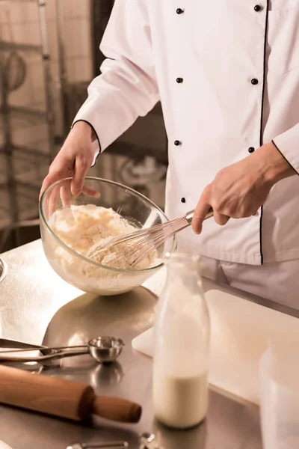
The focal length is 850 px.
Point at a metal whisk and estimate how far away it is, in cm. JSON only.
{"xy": [144, 241], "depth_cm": 135.6}
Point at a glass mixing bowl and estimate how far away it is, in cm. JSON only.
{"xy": [84, 266], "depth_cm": 128.1}
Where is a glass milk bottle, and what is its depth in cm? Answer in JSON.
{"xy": [182, 346], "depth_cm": 103.3}
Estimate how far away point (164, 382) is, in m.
1.043
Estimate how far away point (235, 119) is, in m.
1.518
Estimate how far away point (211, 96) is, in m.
1.543
